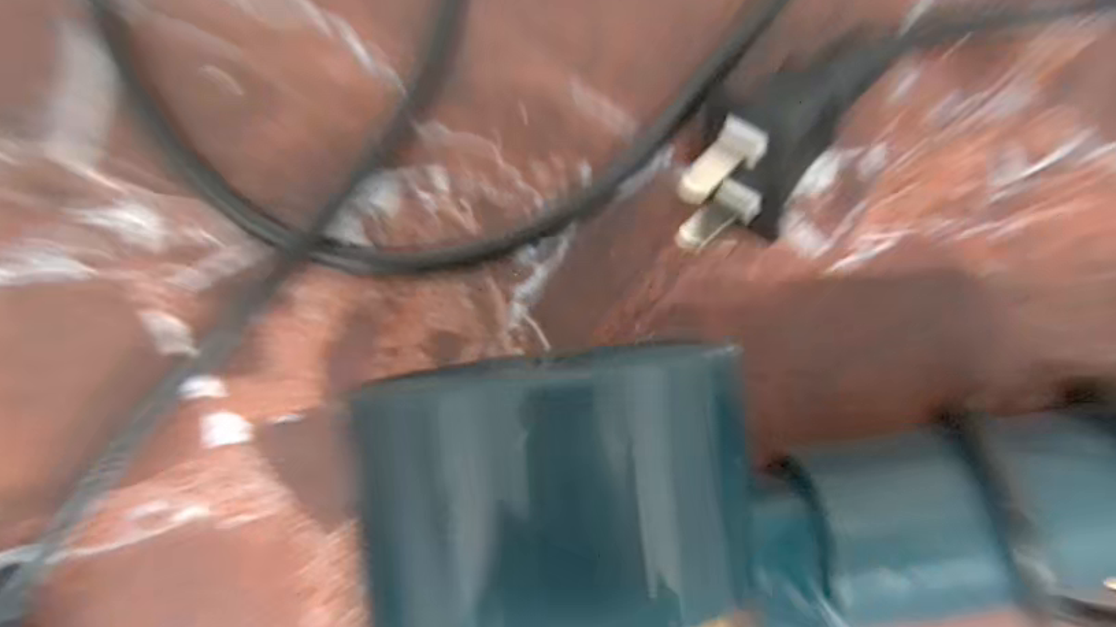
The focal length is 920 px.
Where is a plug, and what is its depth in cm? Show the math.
Position in the image: (771, 128)
Edge pixels: (691, 250), (817, 56)
Size in pixels = √((817 − 691)² + (250 − 56)²) = 231 px
Actual size ≈ 4.6 cm
Distance from the camera = focal length × actual size ÷ size in pixels = 920 × 4.6 ÷ 231 = 18.3 cm
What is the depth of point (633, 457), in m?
0.131
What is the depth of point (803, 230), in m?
0.196
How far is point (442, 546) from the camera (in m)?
0.133
